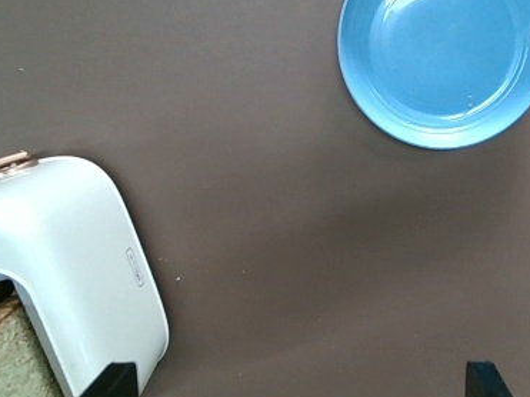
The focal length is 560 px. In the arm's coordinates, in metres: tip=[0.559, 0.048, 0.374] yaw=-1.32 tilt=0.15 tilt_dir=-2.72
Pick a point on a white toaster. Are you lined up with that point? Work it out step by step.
White toaster: pixel (65, 243)
Spot straight below the gripper: (318, 134)
Error right in the image ≈ -0.189 m
Error up in the image ≈ -0.051 m
Image right, in the arm's axes = (cos(yaw), sin(yaw)) = (cos(-1.32), sin(-1.32)) = (0.248, -0.969)
Image up, in the arm's axes = (-sin(yaw), cos(yaw)) = (0.969, 0.248)
Move = error right · image right + error up · image up = -0.189 · (0.248, -0.969) + (-0.051) · (0.969, 0.248) = (-0.096, 0.170) m
New position = tip + move = (0.559, 0.048) + (-0.096, 0.170) = (0.463, 0.218) m
Distance to move = √((-0.096)² + 0.170²) = 0.195 m
Lined up (within 0.02 m)? 0.195 ≥ 0.02, so no
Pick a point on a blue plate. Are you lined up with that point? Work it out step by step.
Blue plate: pixel (447, 36)
Spot straight below the gripper: (318, 134)
Error right in the image ≈ 0.123 m
Error up in the image ≈ 0.090 m
Image right, in the arm's axes = (cos(yaw), sin(yaw)) = (cos(-1.32), sin(-1.32)) = (0.248, -0.969)
Image up, in the arm's axes = (-sin(yaw), cos(yaw)) = (0.969, 0.248)
Move = error right · image right + error up · image up = 0.123 · (0.248, -0.969) + 0.090 · (0.969, 0.248) = (0.118, -0.097) m
New position = tip + move = (0.559, 0.048) + (0.118, -0.097) = (0.677, -0.049) m
Distance to move = √(0.118² + (-0.097)²) = 0.153 m
Lined up (within 0.02 m)? 0.153 ≥ 0.02, so no
